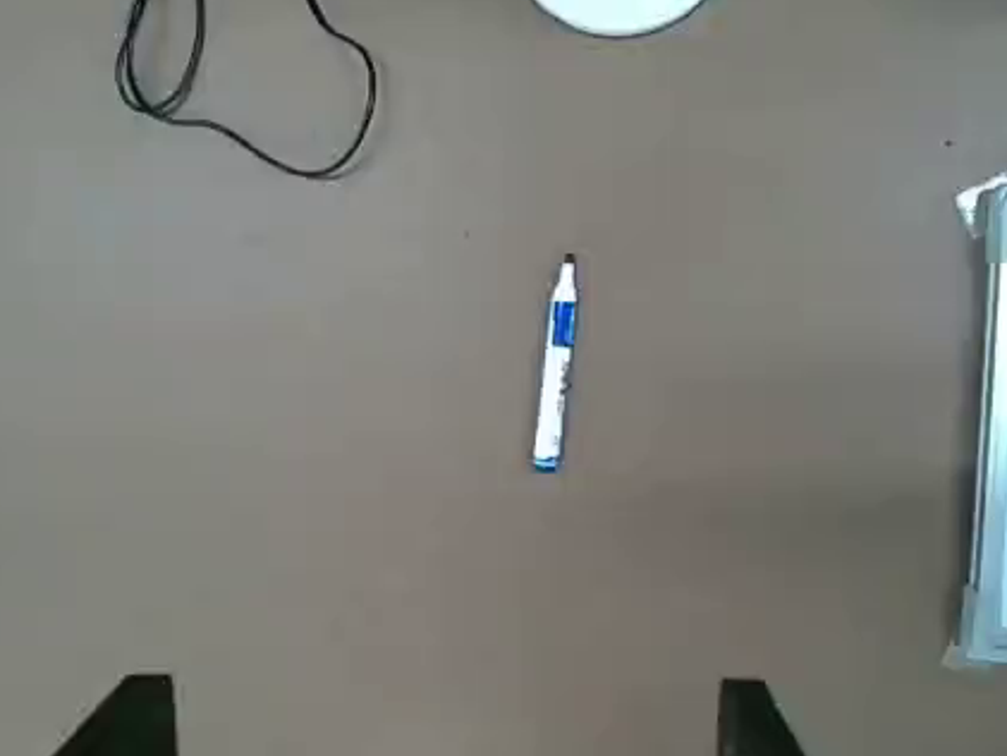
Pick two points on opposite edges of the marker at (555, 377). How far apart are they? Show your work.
Physical size ≈ 13.6 cm
Opposite edges: (545, 471), (569, 254)
Size in pixels = √((569 − 545)² + (471 − 254)²) = 218 px
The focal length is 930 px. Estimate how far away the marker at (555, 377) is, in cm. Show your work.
Distance from the camera = focal length × physical size / size in pixels = 930 × 13.6 / 218 = 58.0 cm
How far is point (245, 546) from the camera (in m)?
0.61
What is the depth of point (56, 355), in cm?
60.5
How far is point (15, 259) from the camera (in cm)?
60.0
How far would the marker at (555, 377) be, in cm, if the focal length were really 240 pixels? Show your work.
Distance from the camera = focal length × physical size / size in pixels = 240 × 13.6 / 218 = 15.0 cm
